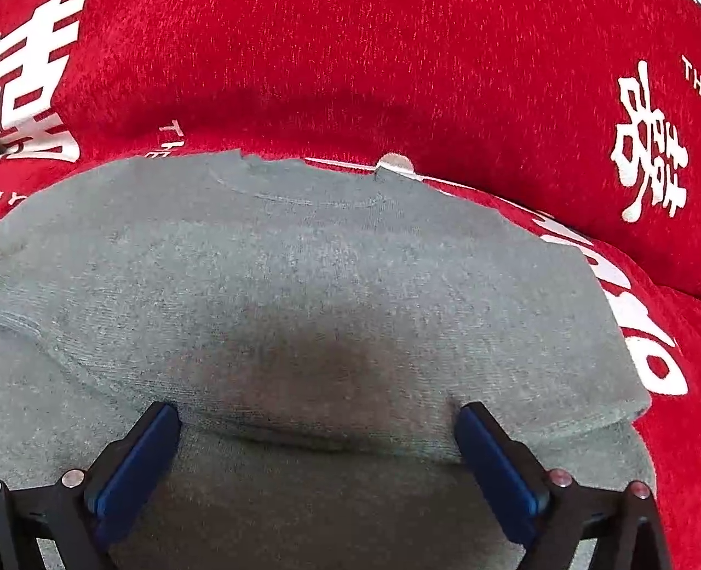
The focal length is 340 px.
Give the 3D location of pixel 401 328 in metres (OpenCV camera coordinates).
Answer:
(0.023, 0.019, 0.148)

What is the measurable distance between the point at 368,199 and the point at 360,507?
0.639 ft

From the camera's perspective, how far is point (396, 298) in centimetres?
16.1

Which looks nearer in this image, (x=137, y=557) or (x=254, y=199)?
(x=137, y=557)

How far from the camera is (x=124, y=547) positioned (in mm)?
62

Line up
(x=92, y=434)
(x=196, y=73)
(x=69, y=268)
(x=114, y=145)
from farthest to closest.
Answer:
(x=114, y=145) > (x=196, y=73) > (x=69, y=268) > (x=92, y=434)

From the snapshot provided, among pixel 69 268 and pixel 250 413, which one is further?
pixel 69 268

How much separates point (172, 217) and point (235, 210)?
1.62 inches

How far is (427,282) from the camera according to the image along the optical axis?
17.5 centimetres

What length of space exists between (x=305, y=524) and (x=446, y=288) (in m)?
0.132

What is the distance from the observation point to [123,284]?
139 millimetres

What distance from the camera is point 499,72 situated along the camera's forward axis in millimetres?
239

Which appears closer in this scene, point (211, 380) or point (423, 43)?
point (211, 380)

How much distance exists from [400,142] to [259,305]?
9.27 inches

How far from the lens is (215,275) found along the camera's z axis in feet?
0.504

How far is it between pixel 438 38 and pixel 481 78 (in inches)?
2.02

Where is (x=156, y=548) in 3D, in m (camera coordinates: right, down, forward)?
(-0.057, 0.079, 0.065)

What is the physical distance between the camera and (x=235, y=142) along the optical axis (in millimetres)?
323

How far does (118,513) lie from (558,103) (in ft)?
1.299

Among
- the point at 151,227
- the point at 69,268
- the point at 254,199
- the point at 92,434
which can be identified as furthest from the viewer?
the point at 254,199

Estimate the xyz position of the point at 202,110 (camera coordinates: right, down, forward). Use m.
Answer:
(-0.147, -0.184, 0.290)

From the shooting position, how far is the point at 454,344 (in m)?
0.145

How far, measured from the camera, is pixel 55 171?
11.87 inches
